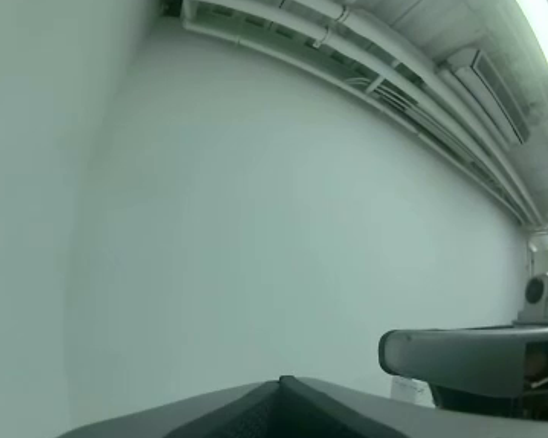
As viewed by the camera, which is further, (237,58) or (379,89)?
(379,89)

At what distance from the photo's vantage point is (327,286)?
108.9cm

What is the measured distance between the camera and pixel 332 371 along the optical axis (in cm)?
97.7

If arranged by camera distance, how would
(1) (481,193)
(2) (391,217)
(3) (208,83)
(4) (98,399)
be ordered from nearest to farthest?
(4) (98,399)
(3) (208,83)
(2) (391,217)
(1) (481,193)

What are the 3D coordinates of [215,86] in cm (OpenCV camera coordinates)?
(-29.4, -69.7, 114.5)

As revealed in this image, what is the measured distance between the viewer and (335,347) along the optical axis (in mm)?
1018

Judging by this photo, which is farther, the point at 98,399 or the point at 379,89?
the point at 379,89

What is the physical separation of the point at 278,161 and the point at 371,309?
0.946 m

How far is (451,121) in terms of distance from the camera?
147.5 cm

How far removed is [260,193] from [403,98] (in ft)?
4.306

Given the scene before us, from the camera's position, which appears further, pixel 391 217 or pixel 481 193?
pixel 481 193

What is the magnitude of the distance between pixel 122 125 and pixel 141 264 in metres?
0.624

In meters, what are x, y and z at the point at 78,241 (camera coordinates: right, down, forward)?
(-0.757, 0.054, 0.740)

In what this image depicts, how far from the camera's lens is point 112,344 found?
68.5cm

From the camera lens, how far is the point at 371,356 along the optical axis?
42.80 inches

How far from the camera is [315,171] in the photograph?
123.2 centimetres

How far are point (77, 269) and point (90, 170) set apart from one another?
0.406m

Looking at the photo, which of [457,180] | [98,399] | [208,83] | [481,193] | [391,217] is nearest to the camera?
[98,399]

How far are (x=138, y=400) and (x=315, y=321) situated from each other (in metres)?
0.863

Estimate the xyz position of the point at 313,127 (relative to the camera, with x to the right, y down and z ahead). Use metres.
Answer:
(0.223, -0.529, 1.312)

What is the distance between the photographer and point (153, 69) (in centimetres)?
104.3

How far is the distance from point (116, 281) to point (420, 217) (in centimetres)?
184.3

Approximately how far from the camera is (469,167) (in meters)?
1.994
